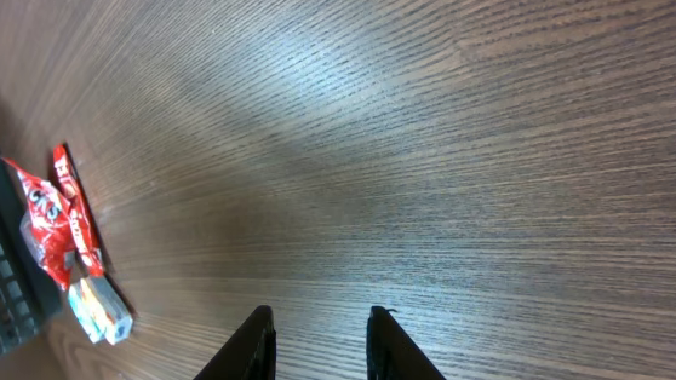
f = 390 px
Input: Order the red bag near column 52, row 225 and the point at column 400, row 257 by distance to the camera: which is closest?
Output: the point at column 400, row 257
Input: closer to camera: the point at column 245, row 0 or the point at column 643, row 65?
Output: the point at column 643, row 65
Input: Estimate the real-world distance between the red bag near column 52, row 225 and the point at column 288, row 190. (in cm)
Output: 37.2cm
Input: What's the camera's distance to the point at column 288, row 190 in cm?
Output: 22.3cm
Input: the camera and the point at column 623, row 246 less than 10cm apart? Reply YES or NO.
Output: NO
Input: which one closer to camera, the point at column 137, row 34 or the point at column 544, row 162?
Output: the point at column 544, row 162
